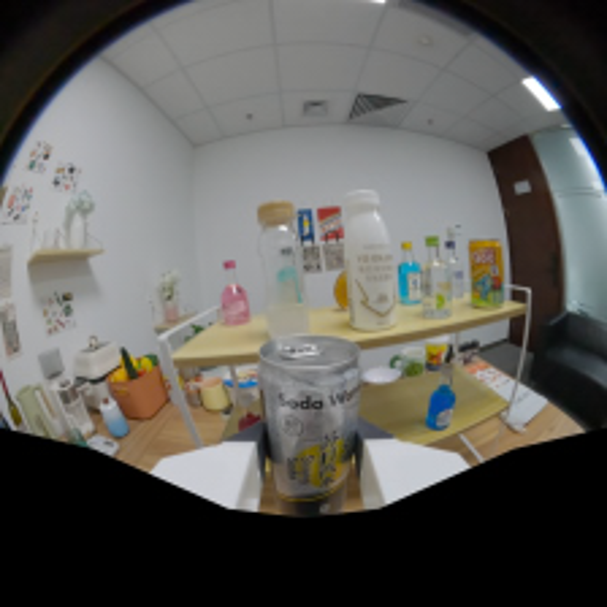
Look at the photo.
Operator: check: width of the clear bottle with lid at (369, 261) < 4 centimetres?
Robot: no
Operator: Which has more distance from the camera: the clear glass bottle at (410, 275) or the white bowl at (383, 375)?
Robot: the white bowl
